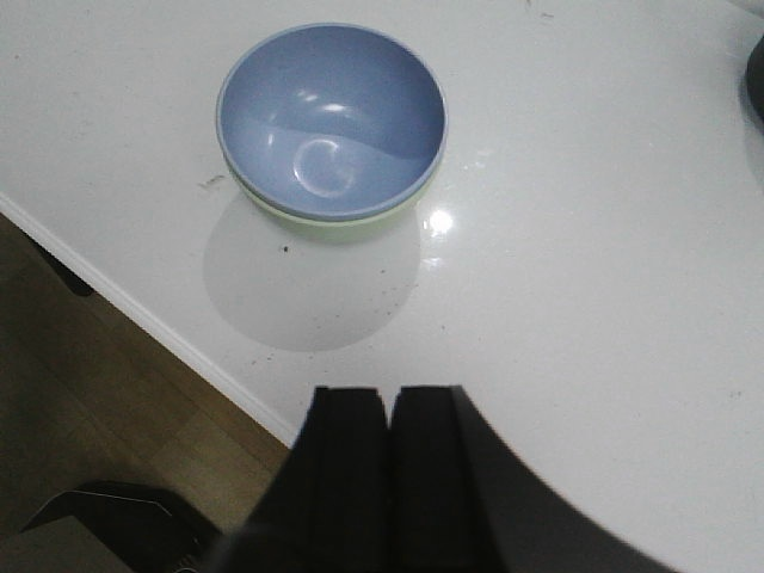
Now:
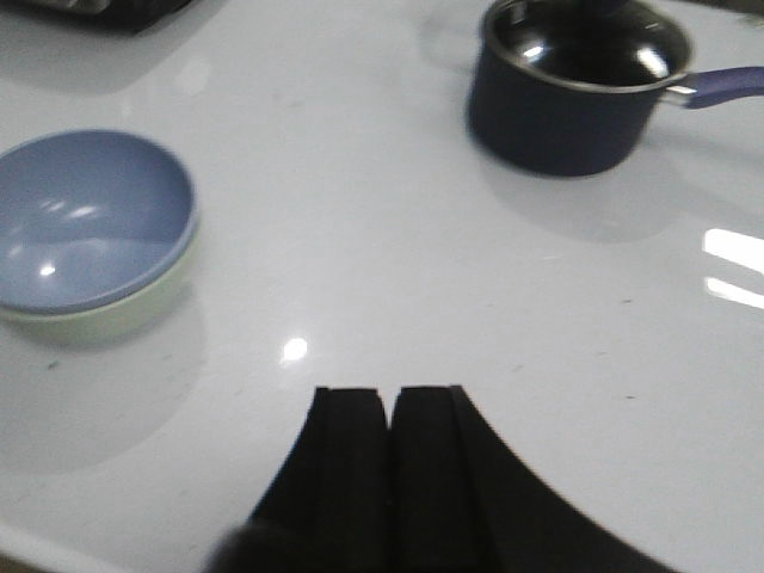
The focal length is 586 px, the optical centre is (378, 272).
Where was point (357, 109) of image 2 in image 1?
[619, 31]
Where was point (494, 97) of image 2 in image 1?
out of view
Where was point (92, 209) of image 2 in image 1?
[342, 108]
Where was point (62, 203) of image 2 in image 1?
[316, 96]
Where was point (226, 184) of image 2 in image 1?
[462, 97]
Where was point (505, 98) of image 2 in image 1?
out of view
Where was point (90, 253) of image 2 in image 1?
[331, 151]
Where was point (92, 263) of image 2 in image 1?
[332, 161]
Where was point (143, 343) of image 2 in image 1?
[364, 251]
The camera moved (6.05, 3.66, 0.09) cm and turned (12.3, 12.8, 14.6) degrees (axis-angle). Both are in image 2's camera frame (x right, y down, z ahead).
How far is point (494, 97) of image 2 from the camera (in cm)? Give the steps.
Match in image 1: out of view, so can't triangulate
Estimated depth ~ 49.4 cm
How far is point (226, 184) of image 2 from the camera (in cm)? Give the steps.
Match in image 1: (462, 97)
Lens distortion: small
Corrected for the turn = (462, 97) rotated by (-12.3, -12.8, -14.6) degrees = (301, 228)
Parallax in x = 301 - 226 = 75 px
Pixels from centre = 301 - 378 = -77 px
Depth = (focal length * move right - pixels from centre * move ahead) / parallax = (586 * 6.05 - (-77) * 0.09) / 75 = (3545.3 - (-6.93)) / 75 = 3552.23 / 75 = 47.4 cm
